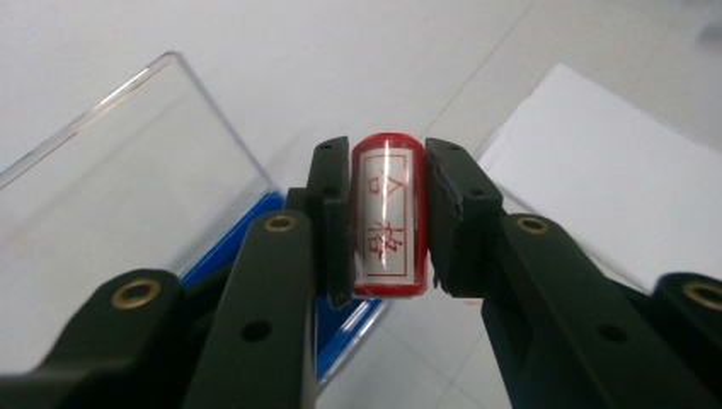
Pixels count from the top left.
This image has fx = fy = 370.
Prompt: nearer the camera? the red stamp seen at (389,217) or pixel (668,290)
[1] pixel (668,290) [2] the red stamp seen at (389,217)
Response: 1

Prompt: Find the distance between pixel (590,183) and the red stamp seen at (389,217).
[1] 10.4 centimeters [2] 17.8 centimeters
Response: 2

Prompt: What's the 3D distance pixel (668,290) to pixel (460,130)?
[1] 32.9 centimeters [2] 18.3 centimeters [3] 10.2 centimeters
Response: 2

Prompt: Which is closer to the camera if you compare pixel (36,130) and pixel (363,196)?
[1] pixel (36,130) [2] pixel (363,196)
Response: 2

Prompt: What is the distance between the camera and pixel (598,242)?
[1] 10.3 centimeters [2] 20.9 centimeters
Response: 2

